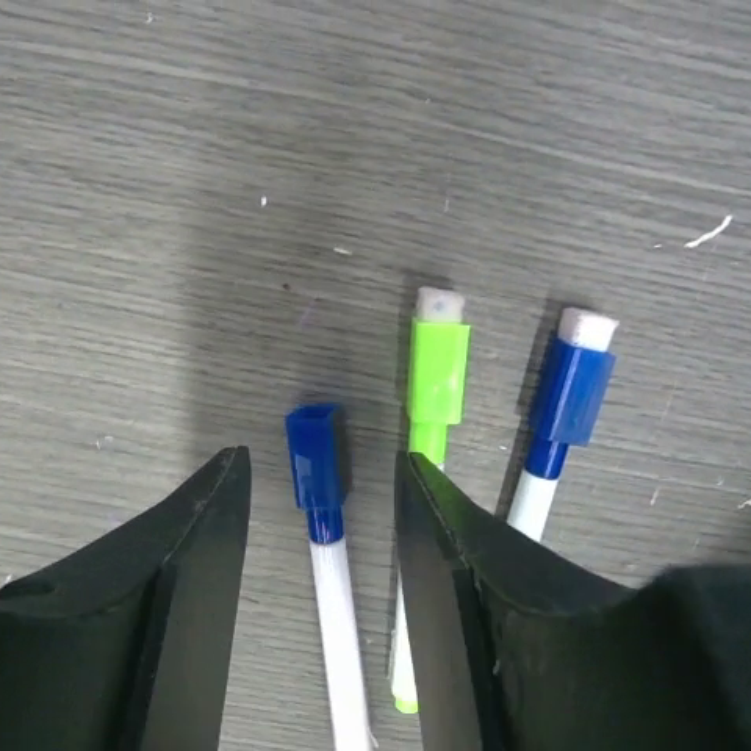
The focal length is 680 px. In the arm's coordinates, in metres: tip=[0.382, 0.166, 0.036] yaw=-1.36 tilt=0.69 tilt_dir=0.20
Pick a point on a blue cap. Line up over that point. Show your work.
Blue cap: at (313, 423)
Spot straight below the gripper: (317, 454)
Error right in the image ≈ 0.000 m
Error up in the image ≈ 0.007 m
Image right, in the arm's axes = (cos(yaw), sin(yaw)) = (cos(-1.36), sin(-1.36)) = (0.209, -0.978)
Image up, in the arm's axes = (-sin(yaw), cos(yaw)) = (0.978, 0.209)
Move = error right × image right + error up × image up = 0.000 × (0.209, -0.978) + 0.007 × (0.978, 0.209) = (0.007, 0.001) m
Goal = tip + move = (0.382, 0.166) + (0.007, 0.001) = (0.389, 0.167) m
Distance to move = √(0.007² + 0.001²) = 0.007 m
Lined up before moving (within 0.02 m)? 0.007 < 0.02, so yes
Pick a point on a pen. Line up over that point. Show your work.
Pen: at (576, 363)
Spot straight below the gripper: (317, 454)
Error right in the image ≈ 0.060 m
Error up in the image ≈ 0.021 m
Image right, in the arm's axes = (cos(yaw), sin(yaw)) = (cos(-1.36), sin(-1.36)) = (0.209, -0.978)
Image up, in the arm's axes = (-sin(yaw), cos(yaw)) = (0.978, 0.209)
Move = error right × image right + error up × image up = 0.060 × (0.209, -0.978) + 0.021 × (0.978, 0.209) = (0.033, -0.054) m
Goal = tip + move = (0.382, 0.166) + (0.033, -0.054) = (0.415, 0.112) m
Distance to move = √(0.033² + (-0.054)²) = 0.063 m
Lined up before moving (within 0.02 m)? 0.063 ≥ 0.02, so no
